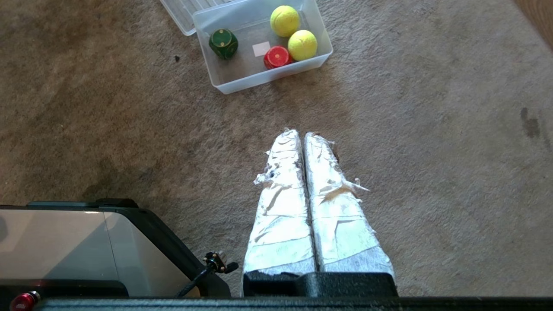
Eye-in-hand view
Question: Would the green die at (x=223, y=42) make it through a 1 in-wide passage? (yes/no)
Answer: no

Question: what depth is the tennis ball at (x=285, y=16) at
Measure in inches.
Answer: The camera is 24.2 in from the tennis ball at (x=285, y=16).

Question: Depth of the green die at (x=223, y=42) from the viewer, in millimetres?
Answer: It's roughly 606 mm from the lens.

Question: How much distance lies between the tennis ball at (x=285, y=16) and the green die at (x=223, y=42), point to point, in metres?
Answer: Around 0.150 m, point to point.

